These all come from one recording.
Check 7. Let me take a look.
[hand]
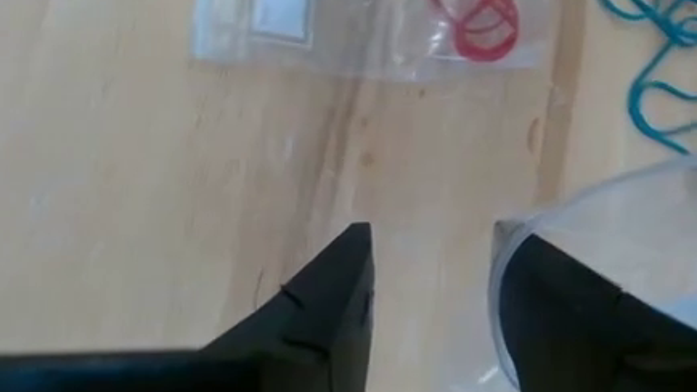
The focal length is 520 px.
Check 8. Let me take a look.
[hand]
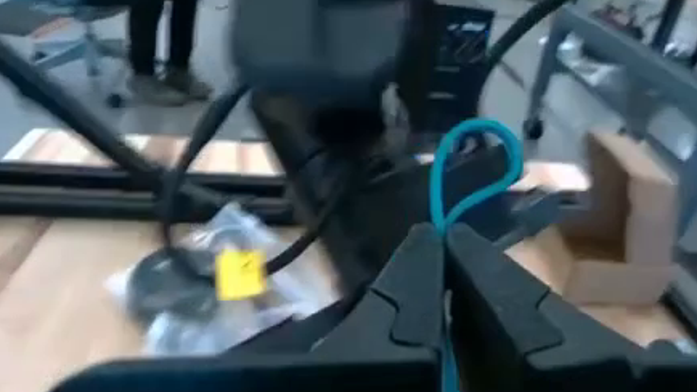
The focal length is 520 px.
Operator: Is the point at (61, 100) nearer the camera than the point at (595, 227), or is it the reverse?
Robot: The point at (61, 100).
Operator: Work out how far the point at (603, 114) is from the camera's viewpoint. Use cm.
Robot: 287.0 cm.
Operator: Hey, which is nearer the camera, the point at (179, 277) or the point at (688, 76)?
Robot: The point at (179, 277).
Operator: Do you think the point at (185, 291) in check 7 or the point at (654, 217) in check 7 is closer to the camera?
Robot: The point at (185, 291) in check 7.
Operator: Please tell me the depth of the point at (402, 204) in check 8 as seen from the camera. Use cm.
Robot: 20.8 cm.
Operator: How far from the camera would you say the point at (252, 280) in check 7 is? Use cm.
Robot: 22.0 cm.
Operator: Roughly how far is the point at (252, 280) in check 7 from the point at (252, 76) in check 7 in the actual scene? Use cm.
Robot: 8.5 cm.
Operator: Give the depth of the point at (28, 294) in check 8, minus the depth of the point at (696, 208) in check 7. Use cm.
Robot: 19.8 cm.
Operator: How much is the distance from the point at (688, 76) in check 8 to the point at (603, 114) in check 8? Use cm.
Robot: 145.9 cm.
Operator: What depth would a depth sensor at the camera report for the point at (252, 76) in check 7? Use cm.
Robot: 22.2 cm.
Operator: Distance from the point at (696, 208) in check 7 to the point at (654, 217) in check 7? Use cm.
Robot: 2.9 cm.
